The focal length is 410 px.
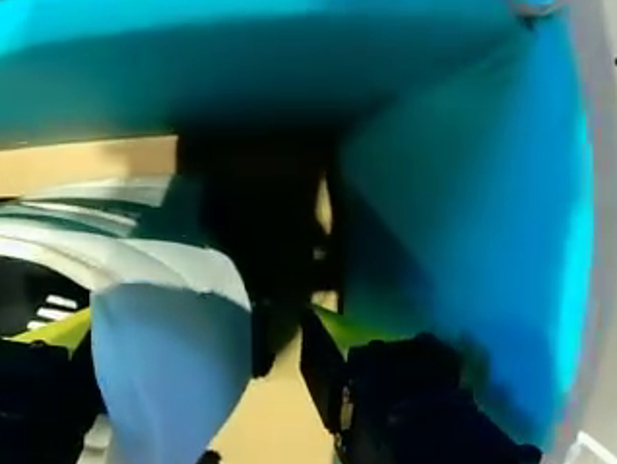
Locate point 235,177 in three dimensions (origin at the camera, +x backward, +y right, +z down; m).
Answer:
(-0.178, -0.032, -0.024)

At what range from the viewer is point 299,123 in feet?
0.516

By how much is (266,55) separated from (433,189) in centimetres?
5.7

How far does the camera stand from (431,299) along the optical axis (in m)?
0.108

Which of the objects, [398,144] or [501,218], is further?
[398,144]

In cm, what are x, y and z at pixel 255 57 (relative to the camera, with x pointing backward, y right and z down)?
(-6.2, -0.8, -2.8)

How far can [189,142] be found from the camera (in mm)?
171

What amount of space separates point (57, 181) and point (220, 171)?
3.02 inches

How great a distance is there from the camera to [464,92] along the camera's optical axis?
78 mm

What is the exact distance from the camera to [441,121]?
0.296 feet

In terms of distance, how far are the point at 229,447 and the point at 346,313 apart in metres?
0.099

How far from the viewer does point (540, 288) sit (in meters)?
0.064

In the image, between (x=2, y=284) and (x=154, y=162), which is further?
(x=154, y=162)

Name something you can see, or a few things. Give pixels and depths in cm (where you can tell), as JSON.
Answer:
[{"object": "shoe", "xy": [165, 398]}, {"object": "shoebox", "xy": [177, 57], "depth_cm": 5.6}]

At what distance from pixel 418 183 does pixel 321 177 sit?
0.082 metres

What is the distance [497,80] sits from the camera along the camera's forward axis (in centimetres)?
6.6

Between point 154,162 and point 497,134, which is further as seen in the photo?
point 154,162

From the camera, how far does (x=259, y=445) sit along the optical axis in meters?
0.207
